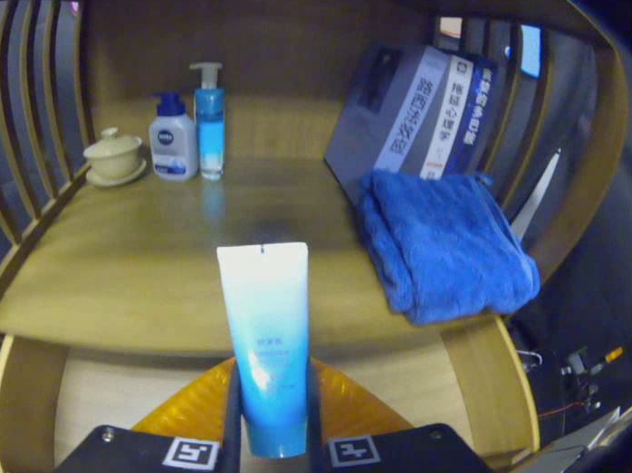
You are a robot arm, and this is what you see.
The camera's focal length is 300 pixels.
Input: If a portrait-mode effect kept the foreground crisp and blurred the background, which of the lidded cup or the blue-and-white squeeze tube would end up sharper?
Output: the blue-and-white squeeze tube
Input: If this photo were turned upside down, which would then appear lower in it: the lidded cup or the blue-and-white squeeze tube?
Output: the lidded cup
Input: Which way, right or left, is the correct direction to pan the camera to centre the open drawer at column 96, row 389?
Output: left
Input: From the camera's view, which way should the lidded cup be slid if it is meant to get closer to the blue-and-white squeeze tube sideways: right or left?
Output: right
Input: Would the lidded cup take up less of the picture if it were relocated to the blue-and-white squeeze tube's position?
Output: no
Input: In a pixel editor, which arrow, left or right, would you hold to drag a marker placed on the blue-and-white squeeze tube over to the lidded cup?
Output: left
